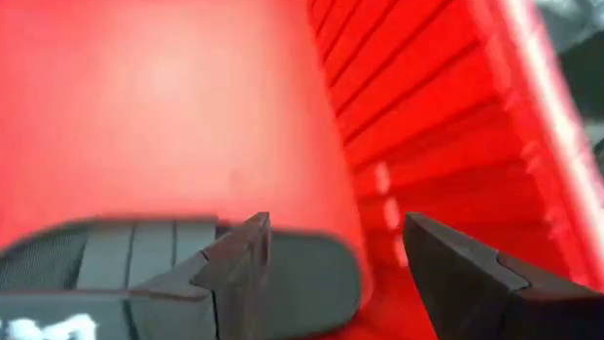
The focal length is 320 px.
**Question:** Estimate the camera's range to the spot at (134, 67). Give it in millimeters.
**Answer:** around 295mm

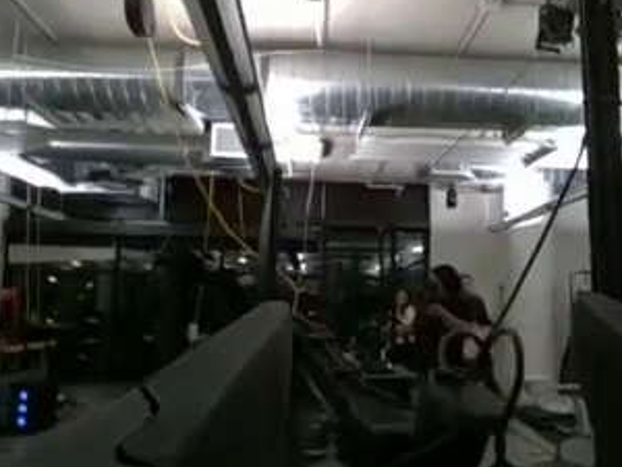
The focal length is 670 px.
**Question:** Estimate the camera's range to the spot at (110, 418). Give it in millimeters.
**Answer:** around 69mm

